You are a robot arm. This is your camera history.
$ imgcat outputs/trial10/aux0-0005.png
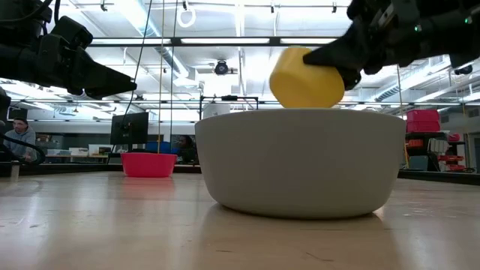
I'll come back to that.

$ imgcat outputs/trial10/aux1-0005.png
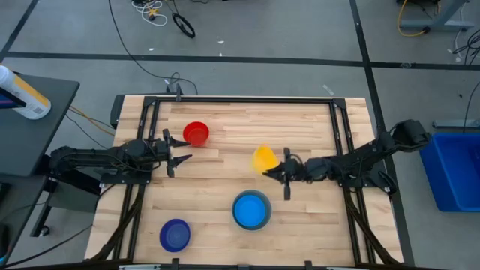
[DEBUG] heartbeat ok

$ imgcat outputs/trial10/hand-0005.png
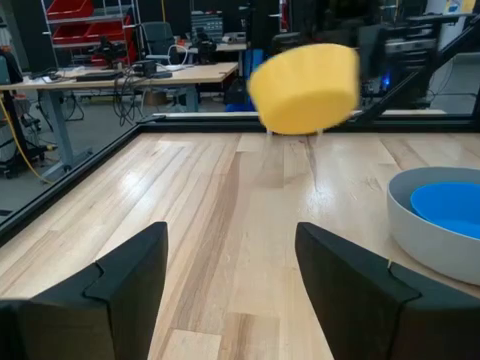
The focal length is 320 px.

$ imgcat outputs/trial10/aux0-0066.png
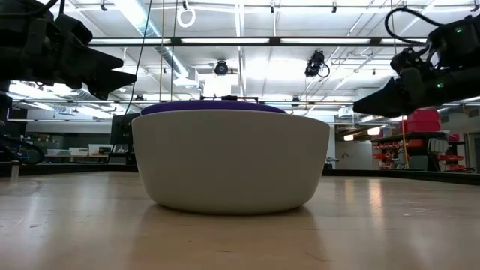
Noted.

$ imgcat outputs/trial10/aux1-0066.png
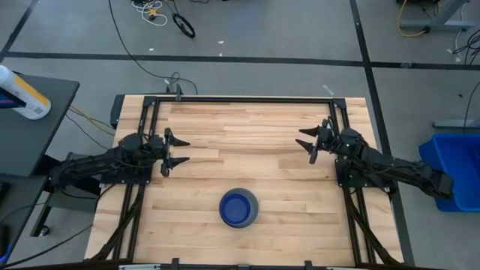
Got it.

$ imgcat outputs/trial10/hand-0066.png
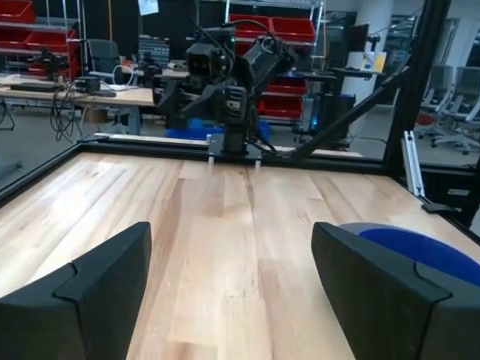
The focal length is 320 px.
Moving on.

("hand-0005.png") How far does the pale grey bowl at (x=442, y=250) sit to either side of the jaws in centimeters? 20.4 right
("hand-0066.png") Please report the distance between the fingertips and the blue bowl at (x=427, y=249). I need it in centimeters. 34.2
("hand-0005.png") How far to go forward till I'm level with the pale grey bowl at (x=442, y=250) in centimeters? 15.6
